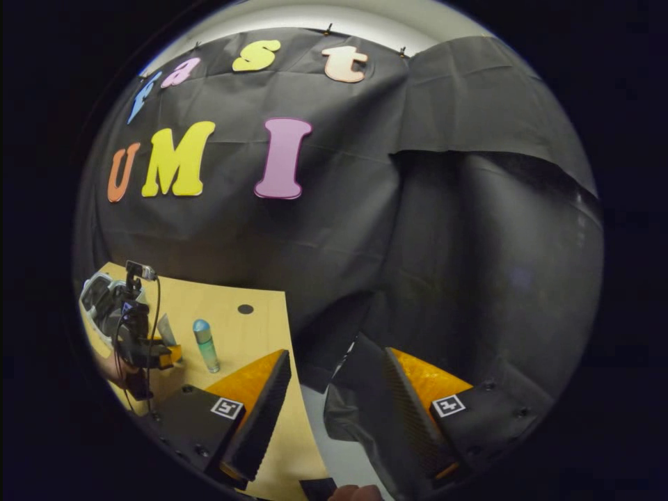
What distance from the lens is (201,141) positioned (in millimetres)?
635

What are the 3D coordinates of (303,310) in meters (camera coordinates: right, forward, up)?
(-0.128, 0.934, -0.287)

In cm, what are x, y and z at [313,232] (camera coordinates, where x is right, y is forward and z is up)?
(-7.4, 83.8, 7.9)

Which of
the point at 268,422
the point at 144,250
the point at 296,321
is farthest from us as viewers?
the point at 296,321

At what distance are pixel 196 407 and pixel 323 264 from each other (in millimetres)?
830

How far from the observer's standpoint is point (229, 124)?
2.085 ft

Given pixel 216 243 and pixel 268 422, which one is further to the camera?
pixel 216 243

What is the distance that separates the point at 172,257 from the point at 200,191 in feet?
1.017

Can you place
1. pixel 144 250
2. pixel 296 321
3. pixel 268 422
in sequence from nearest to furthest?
1. pixel 268 422
2. pixel 144 250
3. pixel 296 321

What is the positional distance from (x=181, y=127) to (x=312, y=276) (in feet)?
2.838

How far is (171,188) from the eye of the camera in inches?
26.20

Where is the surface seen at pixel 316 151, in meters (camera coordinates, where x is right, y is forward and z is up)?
(-0.061, 0.743, 0.402)

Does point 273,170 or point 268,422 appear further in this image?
point 273,170

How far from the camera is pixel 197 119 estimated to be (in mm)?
594

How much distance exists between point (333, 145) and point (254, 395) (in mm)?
844

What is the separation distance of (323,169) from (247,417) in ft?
2.685

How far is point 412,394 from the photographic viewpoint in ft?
0.257

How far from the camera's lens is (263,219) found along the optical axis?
2.560 ft

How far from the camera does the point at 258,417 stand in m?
0.062

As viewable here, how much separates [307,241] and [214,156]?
507 mm

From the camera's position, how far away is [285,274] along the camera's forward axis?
864 millimetres

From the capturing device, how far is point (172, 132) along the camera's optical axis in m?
0.575

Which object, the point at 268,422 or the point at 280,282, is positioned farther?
the point at 280,282
